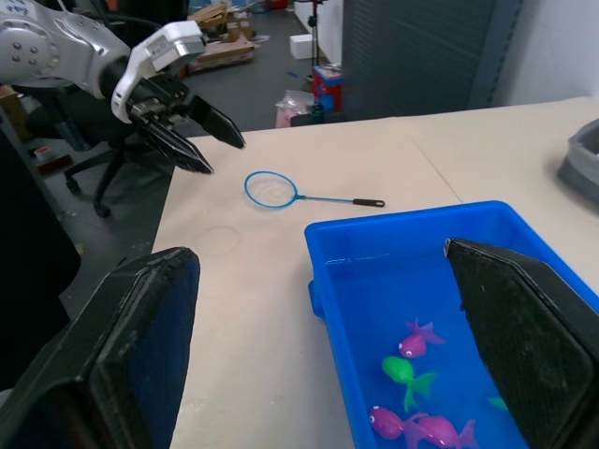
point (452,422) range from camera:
0.245 meters
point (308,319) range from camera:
0.329 meters
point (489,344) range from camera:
0.081 meters
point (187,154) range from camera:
0.339 meters
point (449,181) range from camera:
0.516 meters
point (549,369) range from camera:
0.062 meters
